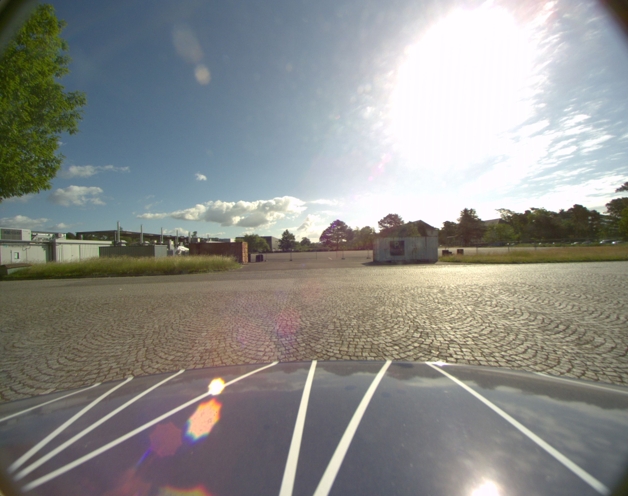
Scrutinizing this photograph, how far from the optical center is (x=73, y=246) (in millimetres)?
37493

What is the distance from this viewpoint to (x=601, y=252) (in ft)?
70.1

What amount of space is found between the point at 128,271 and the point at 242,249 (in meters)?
10.2

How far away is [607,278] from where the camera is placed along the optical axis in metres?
9.91

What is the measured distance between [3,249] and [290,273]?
41808 mm

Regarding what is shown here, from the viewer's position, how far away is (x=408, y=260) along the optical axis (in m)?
22.5

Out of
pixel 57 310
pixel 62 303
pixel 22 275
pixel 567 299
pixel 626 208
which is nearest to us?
pixel 567 299

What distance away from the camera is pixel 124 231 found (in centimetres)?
5287

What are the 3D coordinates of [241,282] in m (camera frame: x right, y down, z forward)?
(-3.85, 1.71, 11.54)

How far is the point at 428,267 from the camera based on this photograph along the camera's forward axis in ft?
58.1

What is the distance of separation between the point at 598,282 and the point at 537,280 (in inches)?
69.3

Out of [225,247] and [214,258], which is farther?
[225,247]

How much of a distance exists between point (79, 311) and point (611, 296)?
16.1m

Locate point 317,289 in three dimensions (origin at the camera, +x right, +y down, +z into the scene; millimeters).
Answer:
(86, 1619, 9098)

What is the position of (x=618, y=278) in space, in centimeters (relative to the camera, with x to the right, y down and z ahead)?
(1323, 123, 961)

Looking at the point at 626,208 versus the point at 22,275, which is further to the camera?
the point at 626,208

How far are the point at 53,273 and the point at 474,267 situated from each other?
108ft

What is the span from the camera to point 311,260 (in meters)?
28.4

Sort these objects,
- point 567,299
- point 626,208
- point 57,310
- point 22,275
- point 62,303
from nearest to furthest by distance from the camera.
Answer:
point 567,299 < point 57,310 < point 62,303 < point 22,275 < point 626,208

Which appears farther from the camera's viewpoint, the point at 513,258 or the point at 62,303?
the point at 513,258

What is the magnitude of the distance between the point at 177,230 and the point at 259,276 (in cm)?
7341

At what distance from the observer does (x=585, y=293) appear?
22.9ft

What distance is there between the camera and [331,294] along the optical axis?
26.0 feet
